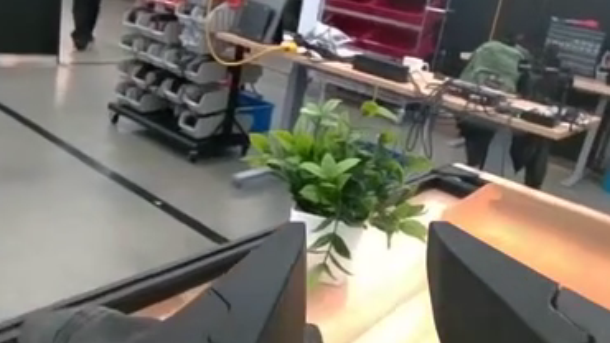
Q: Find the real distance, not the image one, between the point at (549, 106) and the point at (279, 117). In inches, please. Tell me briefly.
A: Measured point to point, the point at (549, 106) and the point at (279, 117) are 70.8 in apart.
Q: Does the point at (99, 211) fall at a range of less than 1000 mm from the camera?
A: nope
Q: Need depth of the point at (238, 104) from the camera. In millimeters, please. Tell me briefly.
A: In this image, the depth of the point at (238, 104) is roughly 3375 mm.
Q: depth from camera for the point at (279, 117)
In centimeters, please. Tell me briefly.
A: Relative to the camera, the point at (279, 117) sits at a depth of 359.5 cm.
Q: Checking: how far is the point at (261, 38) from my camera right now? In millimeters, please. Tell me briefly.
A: The depth of the point at (261, 38) is 2787 mm.
